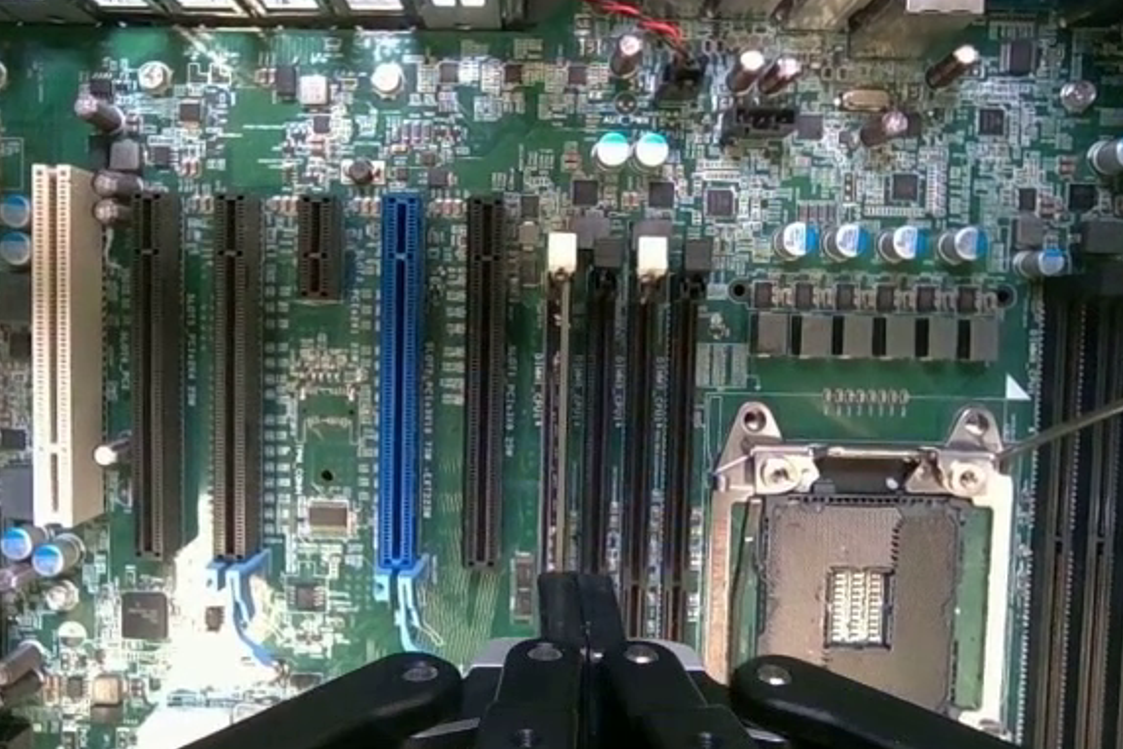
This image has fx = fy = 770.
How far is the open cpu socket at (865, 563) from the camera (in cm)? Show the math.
Physical size ≈ 7.1 cm
Endpoints: (729, 558), (1007, 569)
Size in pixels = sqrt((1007 - 729)^2 + (569 - 558)^2) = 278 px
Distance from the camera = focal length * physical size / size in pixels = 770 * 7.1 / 278 = 19.7 cm
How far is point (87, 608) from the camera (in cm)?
19.8
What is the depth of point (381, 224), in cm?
19.2
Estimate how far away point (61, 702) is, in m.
0.199
